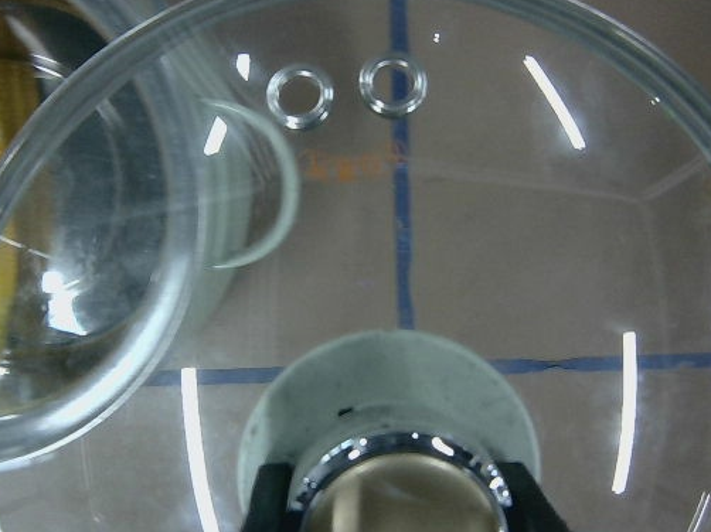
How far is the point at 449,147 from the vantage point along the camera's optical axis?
39.7 centimetres

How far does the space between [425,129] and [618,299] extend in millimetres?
165

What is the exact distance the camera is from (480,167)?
403mm

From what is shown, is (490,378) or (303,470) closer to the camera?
(303,470)

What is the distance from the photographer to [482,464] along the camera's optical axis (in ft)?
0.43

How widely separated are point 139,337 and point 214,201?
0.06 m

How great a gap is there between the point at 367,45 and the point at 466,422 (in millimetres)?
254

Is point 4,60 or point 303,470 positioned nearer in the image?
point 303,470

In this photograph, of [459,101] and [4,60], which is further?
[459,101]

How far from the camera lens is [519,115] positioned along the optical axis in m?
0.38

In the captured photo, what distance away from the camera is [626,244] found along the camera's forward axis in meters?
0.41

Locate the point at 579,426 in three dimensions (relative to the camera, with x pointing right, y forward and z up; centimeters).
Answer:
(14.5, 42.8, -10.4)

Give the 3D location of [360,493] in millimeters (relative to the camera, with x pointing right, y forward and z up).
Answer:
(1, 130, -45)

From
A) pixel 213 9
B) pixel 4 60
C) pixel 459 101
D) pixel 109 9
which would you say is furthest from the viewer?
pixel 459 101

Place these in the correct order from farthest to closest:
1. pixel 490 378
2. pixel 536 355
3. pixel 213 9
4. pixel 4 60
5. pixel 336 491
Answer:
pixel 536 355
pixel 4 60
pixel 213 9
pixel 490 378
pixel 336 491

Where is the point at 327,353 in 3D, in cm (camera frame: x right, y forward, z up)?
(-0.7, 15.8, -2.1)

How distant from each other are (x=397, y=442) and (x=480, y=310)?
1.031 ft

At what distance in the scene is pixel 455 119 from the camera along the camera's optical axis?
385 mm

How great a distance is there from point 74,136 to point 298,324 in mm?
233

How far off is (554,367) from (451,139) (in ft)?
0.56

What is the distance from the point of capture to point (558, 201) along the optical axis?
407mm

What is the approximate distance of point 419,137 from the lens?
396mm

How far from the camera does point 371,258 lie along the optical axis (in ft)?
1.39
